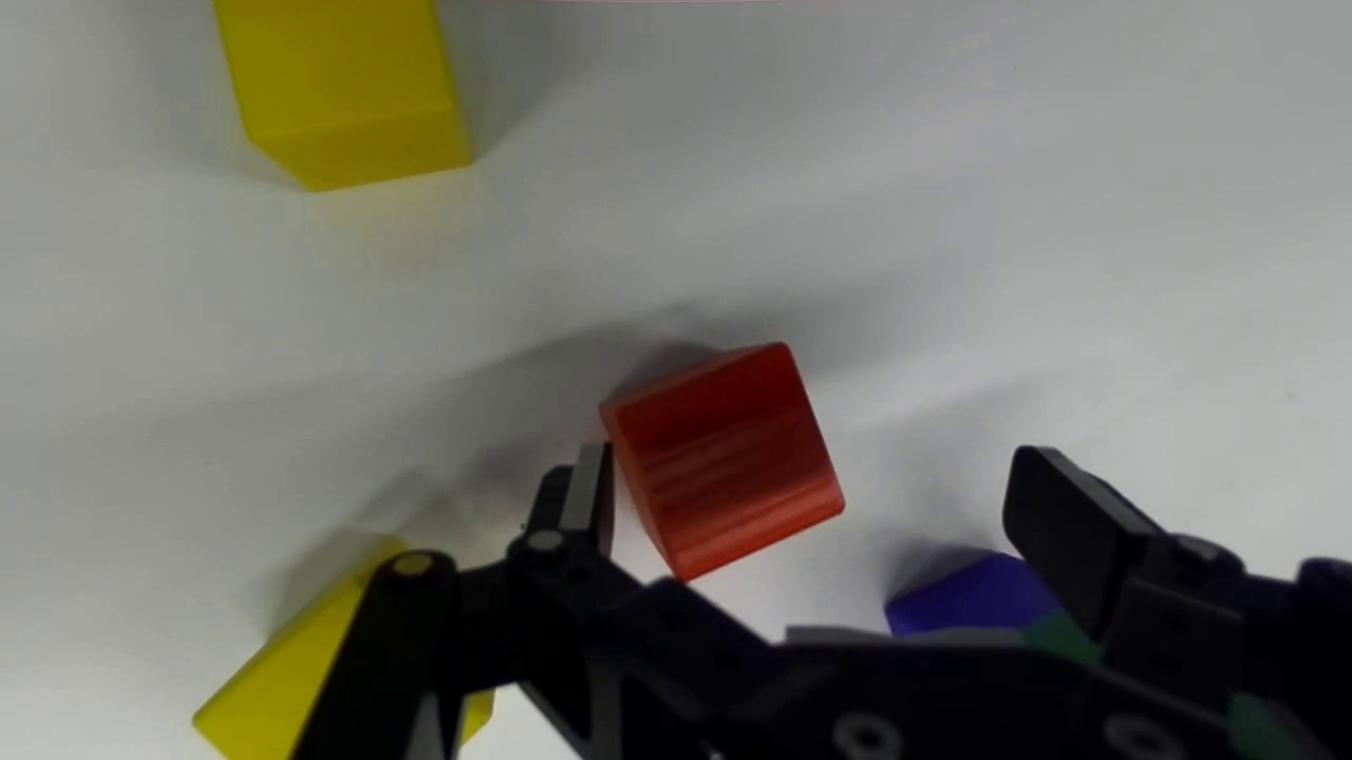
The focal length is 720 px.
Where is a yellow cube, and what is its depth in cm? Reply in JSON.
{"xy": [344, 88], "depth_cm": 17.4}
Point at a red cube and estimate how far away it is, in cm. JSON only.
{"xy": [715, 436], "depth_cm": 19.1}
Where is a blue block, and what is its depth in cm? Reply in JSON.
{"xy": [993, 594], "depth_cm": 23.2}
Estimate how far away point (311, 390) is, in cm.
21.9
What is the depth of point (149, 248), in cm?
21.2
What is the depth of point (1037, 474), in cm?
15.0
